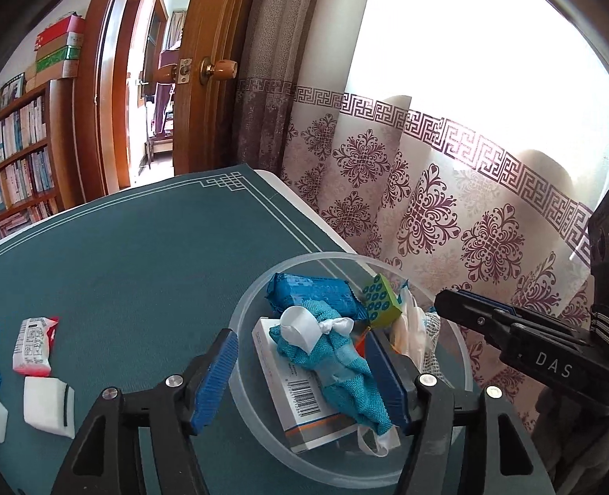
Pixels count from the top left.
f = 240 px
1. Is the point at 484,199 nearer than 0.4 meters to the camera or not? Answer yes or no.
Yes.
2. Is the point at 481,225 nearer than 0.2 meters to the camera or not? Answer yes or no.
No.
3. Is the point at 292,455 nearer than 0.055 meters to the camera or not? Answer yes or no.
No.
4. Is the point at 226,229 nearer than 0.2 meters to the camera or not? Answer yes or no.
No.
